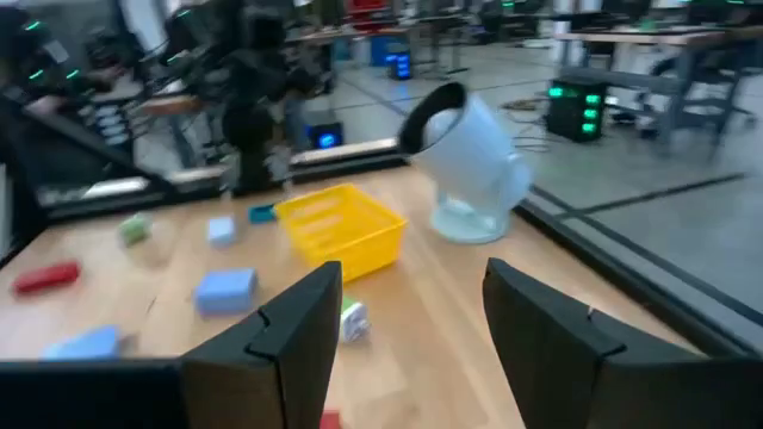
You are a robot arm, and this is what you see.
> If you were aiming the camera, would you swing it left or right to put the lavender charger block near x=227, y=287 dead centre?
left
> With col = int(2 * x / width), which index would the red block near x=56, y=275 get, column 1 or column 0?
column 0
> In standard image pixel coordinates, would the check x(the lavender charger block near x=227, y=287) > x(the red block near x=56, y=275) pass?
yes
